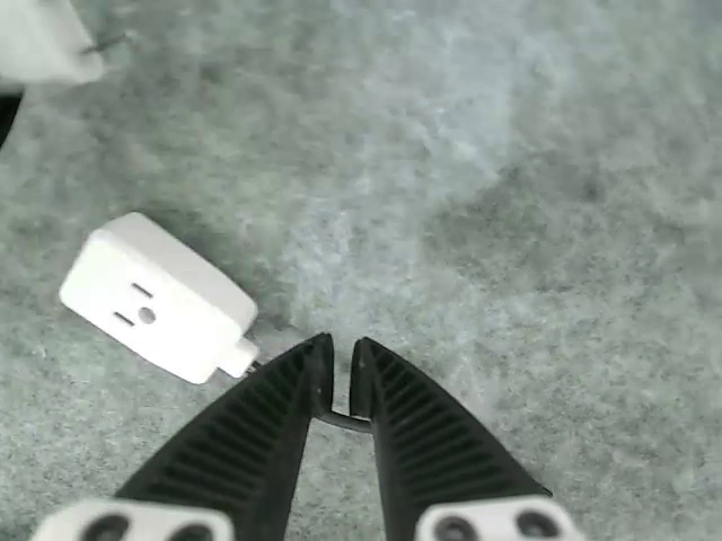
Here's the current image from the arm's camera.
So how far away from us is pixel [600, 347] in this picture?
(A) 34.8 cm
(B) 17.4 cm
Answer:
B
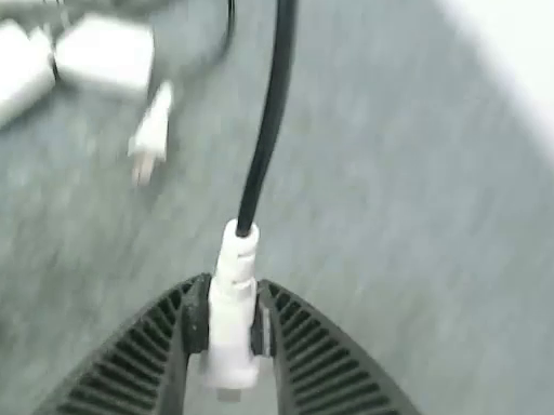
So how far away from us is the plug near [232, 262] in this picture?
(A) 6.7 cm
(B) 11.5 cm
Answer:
B
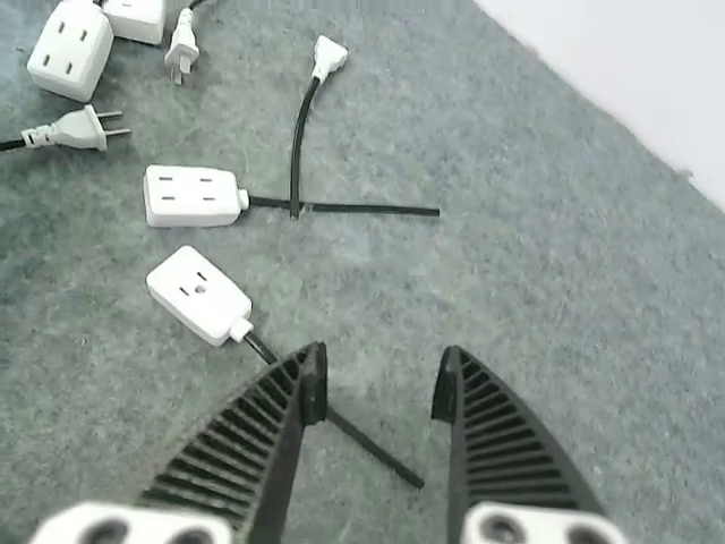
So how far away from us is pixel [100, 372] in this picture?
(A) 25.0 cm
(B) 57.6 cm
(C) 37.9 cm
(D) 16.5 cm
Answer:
A
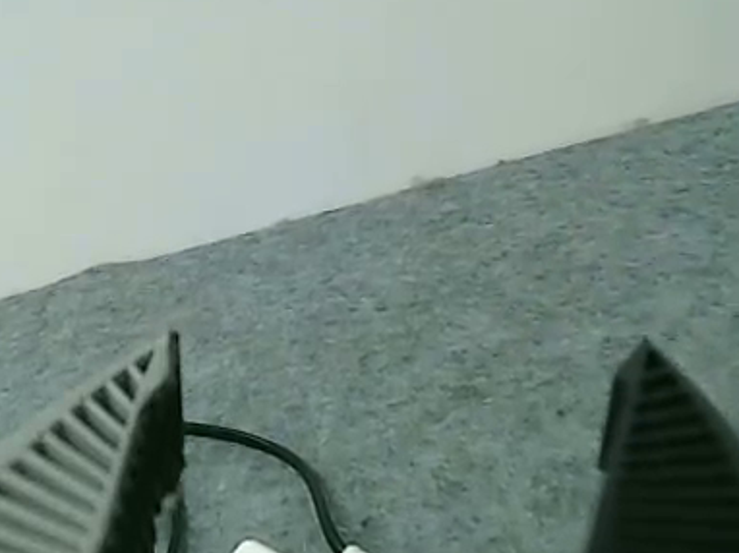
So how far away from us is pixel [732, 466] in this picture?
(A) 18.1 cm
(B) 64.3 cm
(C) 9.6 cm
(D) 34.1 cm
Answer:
C
